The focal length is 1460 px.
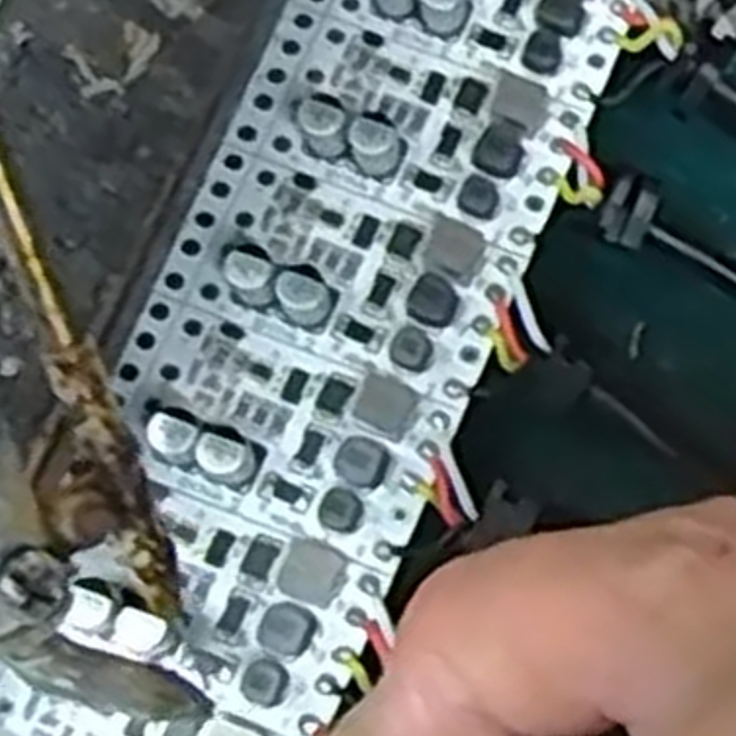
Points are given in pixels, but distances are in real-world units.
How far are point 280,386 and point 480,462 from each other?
29mm

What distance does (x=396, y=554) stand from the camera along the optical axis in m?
0.19

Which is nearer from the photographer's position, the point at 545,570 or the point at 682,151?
the point at 545,570

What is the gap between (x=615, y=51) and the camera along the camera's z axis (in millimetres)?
208

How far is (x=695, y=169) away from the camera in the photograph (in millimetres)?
219

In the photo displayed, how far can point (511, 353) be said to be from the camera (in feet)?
0.65

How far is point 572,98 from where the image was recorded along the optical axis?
206 millimetres

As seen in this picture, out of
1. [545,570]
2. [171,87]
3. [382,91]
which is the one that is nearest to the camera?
[545,570]

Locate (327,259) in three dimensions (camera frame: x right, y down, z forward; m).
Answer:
(-0.005, -0.015, 0.202)

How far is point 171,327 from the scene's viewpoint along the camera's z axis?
200 millimetres

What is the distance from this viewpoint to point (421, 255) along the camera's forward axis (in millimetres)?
200

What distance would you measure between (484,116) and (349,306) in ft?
0.11

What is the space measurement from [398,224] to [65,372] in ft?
0.21

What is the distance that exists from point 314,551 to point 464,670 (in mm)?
43

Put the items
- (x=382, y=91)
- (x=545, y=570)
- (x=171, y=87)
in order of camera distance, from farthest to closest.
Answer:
(x=382, y=91)
(x=171, y=87)
(x=545, y=570)

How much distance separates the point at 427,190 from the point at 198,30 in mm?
37

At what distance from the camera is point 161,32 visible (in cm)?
19.0

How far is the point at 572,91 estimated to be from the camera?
0.677 feet

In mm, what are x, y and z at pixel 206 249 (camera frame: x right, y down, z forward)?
(-22, -16, 203)

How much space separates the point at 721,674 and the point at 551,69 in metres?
0.11

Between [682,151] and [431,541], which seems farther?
[682,151]

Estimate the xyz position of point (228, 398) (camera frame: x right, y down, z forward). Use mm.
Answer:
(-18, 4, 197)
